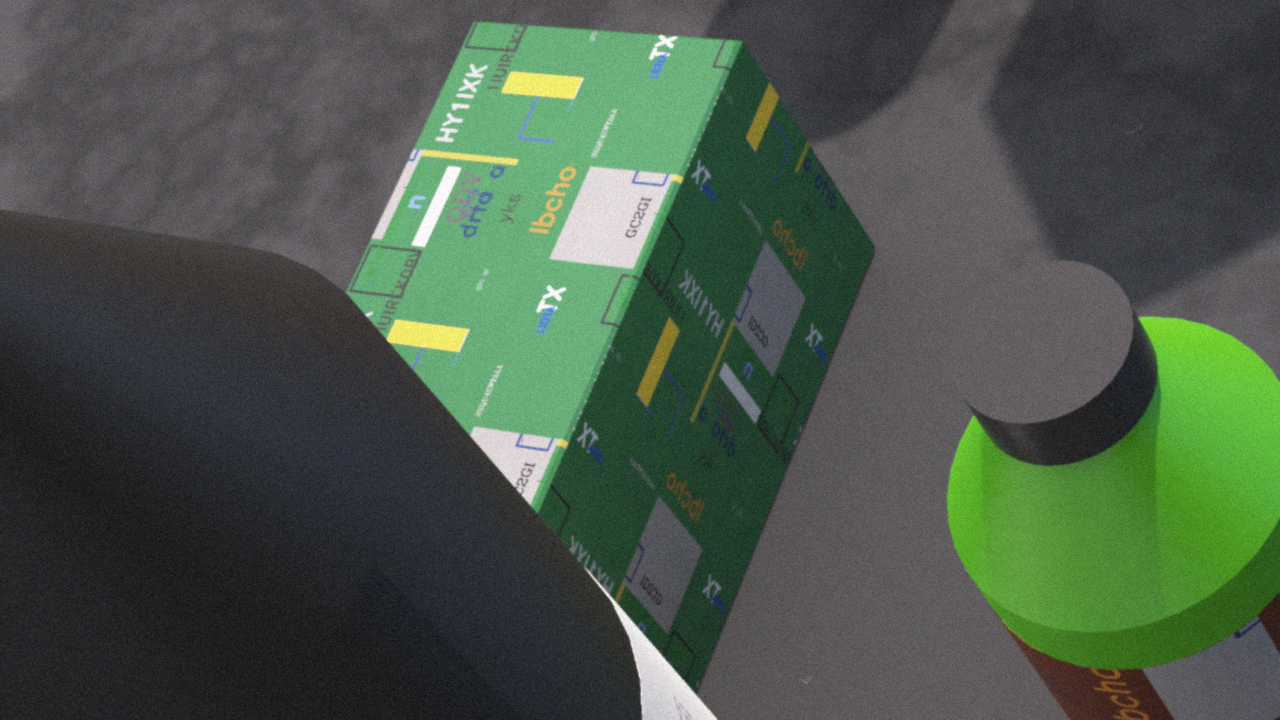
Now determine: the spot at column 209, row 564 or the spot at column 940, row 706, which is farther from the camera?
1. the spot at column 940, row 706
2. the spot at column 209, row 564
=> 1
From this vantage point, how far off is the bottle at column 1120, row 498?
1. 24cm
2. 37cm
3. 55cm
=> 3
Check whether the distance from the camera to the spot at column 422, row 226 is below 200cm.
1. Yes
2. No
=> 1
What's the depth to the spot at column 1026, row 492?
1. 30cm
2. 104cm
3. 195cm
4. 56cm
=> 4
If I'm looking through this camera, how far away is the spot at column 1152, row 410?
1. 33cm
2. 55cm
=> 2
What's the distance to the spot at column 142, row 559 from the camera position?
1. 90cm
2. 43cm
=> 2
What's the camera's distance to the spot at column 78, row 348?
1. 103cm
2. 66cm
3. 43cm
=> 3
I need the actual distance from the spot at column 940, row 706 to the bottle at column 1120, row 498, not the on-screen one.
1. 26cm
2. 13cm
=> 2
